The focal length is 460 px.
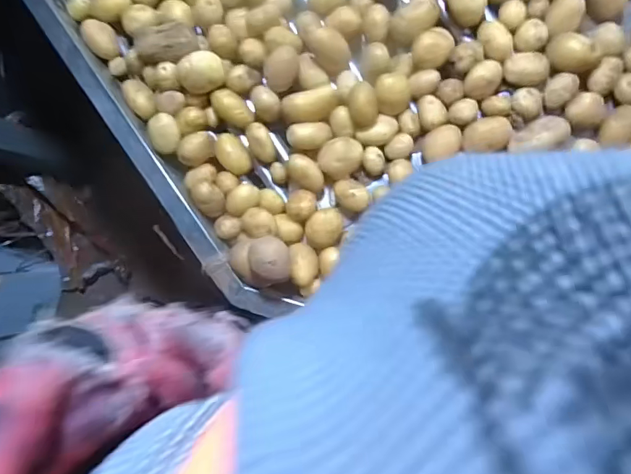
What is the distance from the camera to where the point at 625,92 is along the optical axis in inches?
19.33

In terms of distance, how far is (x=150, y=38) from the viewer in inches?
20.11

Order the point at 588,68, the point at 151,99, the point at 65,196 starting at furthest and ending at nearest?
1. the point at 65,196
2. the point at 151,99
3. the point at 588,68

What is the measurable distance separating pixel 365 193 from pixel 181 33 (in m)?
0.267

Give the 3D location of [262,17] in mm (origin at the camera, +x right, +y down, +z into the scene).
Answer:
(-58, -240, 508)

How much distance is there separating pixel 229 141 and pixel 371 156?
0.550ft

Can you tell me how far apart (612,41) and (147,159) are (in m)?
0.519

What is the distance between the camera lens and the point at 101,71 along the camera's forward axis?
0.544 meters

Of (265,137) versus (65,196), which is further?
(65,196)

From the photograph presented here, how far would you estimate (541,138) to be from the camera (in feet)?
1.599

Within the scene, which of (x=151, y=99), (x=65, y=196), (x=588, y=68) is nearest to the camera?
(x=588, y=68)

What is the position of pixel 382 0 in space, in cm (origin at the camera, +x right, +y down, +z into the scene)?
(7.7, -27.2, 53.3)

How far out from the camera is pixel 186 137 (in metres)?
0.537

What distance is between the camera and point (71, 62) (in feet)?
1.740

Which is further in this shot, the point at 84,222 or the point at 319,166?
the point at 84,222

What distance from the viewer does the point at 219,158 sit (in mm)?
548

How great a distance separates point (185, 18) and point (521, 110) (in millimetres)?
393

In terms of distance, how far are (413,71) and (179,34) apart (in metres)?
0.261

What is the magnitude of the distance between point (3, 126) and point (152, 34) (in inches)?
35.54

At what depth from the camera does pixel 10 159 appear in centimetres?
123.6

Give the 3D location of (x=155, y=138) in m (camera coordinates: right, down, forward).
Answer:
(-0.180, -0.111, 0.523)

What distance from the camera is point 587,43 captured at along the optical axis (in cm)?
47.0

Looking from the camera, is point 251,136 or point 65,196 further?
point 65,196
